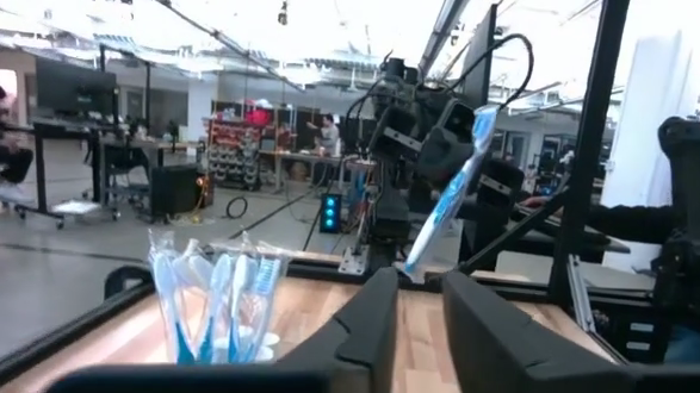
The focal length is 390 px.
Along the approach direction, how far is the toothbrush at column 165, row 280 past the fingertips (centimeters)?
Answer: 16.7
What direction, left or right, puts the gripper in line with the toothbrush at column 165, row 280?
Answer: left
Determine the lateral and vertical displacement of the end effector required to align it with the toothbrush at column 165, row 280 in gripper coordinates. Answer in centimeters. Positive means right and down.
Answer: (-18.2, 9.2)
